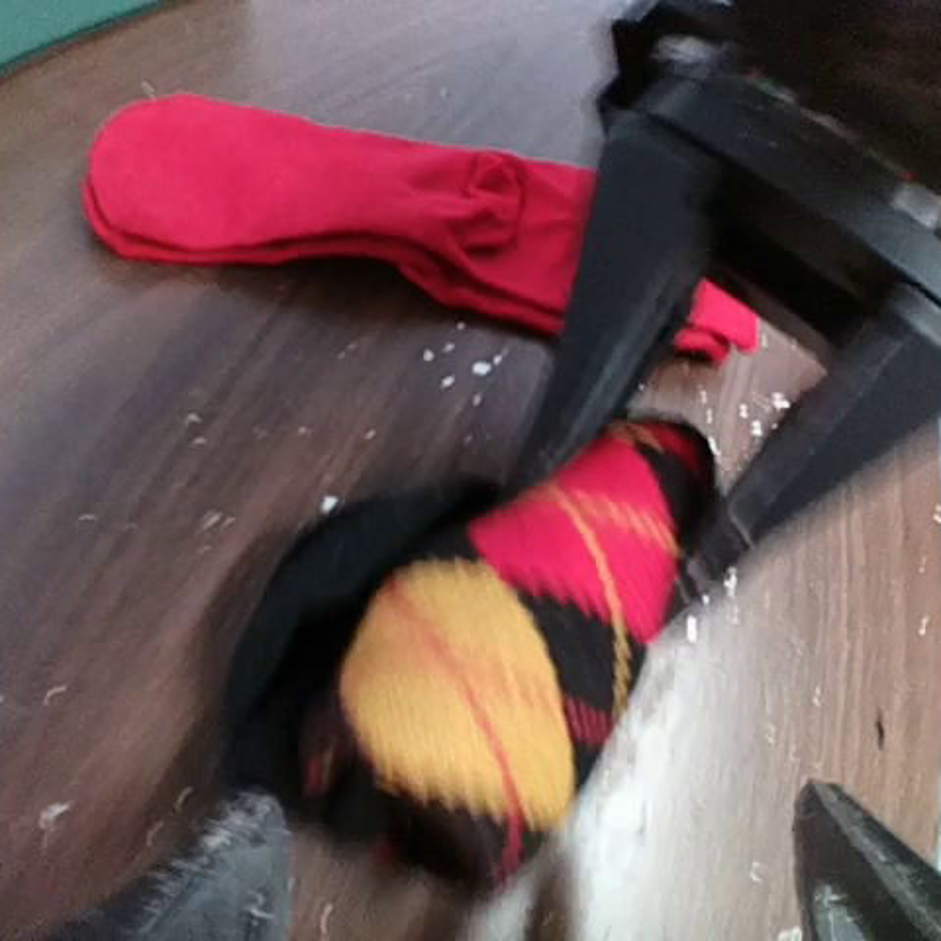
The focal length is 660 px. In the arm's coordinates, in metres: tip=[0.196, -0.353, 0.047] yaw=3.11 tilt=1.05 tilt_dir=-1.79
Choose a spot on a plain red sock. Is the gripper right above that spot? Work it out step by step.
Plain red sock: at (322, 187)
Going straight down, the gripper lands at: (541, 825)
Offset right in the image ≈ -0.066 m
Offset up in the image ≈ 0.173 m
Image right, in the arm's axes = (cos(yaw), sin(yaw)) = (cos(3.11), sin(3.11)) = (-1.000, 0.032)
Image up, in the arm's axes = (-sin(yaw), cos(yaw)) = (-0.032, -1.000)
Move = offset right * image right + offset up * image up = -0.066 * (-1.000, 0.032) + 0.173 * (-0.032, -1.000) = (0.060, -0.175) m
Target = tip + move = (0.196, -0.353) + (0.060, -0.175) = (0.256, -0.528) m
Length of the move = sqrt(0.060^2 + (-0.175)^2) = 0.185 m
Lined up (within 0.02 m)? 0.185 >= 0.02, so no
